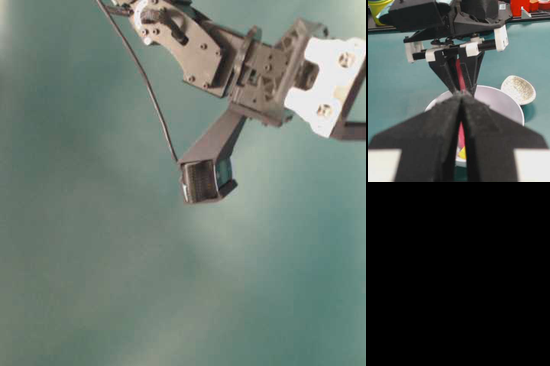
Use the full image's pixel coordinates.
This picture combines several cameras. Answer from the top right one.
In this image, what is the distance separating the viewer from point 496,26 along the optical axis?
307 millimetres

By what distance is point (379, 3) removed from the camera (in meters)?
0.74

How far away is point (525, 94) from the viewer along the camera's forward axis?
492mm

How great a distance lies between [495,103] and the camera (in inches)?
18.42

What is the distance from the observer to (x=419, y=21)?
0.27 m

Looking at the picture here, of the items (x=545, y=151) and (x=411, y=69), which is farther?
(x=411, y=69)

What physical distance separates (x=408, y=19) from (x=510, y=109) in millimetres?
243

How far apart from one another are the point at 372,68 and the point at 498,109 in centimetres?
32.1

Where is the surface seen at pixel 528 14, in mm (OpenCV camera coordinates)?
(182, -200, 709)

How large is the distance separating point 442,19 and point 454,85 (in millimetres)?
104

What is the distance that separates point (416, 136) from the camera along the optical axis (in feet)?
0.20

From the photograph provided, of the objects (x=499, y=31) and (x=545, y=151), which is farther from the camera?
(x=499, y=31)

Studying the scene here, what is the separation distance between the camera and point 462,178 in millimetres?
390

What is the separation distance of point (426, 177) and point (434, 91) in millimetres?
492

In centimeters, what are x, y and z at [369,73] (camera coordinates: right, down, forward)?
(-20.2, -4.0, 60.7)

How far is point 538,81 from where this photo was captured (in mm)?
535

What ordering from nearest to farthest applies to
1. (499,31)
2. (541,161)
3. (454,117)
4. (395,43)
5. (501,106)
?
(541,161) → (454,117) → (499,31) → (501,106) → (395,43)
